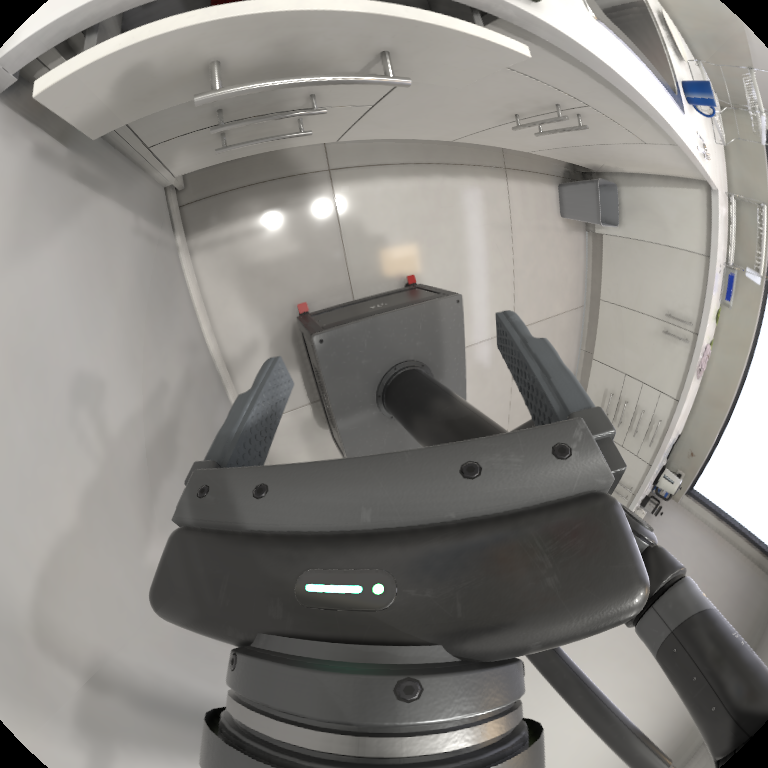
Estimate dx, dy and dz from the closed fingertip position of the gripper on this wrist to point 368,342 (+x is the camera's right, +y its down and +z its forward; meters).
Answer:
(-0.043, -0.092, 0.654)

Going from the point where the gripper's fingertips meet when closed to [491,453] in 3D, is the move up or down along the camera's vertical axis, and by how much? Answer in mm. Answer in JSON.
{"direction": "down", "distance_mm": 32}

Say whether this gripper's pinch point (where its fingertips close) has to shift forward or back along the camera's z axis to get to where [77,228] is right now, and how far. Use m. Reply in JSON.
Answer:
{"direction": "forward", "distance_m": 0.031}

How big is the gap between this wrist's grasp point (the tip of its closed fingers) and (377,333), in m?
0.67

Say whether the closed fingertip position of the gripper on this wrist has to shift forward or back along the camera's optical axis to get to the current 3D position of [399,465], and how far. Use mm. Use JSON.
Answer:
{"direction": "back", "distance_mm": 87}

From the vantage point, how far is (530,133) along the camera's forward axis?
2.113 ft

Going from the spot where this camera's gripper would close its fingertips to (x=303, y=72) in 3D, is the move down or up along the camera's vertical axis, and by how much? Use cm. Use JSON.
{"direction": "up", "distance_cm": 30.0}

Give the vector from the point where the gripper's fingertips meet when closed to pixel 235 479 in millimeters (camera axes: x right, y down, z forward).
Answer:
(-42, 43, -79)

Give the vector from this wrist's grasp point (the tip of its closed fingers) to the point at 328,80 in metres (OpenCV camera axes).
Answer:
(-0.050, -0.247, 0.018)

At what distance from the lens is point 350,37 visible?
141mm

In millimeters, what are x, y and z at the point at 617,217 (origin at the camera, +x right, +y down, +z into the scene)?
(1245, -888, 1135)

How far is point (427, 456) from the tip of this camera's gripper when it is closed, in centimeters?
9.3

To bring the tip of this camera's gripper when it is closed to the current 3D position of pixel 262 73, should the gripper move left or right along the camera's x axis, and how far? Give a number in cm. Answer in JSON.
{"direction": "left", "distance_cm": 11.9}

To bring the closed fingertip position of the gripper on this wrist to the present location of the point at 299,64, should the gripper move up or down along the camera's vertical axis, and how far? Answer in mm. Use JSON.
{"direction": "up", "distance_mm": 290}

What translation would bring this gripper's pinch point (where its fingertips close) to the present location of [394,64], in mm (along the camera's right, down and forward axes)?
(10, -323, 46)

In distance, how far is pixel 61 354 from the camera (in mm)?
157

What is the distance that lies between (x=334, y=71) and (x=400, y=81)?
0.08m

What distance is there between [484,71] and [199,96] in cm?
30.7

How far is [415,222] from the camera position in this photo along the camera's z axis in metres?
1.02

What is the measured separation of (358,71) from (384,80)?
6.6 centimetres
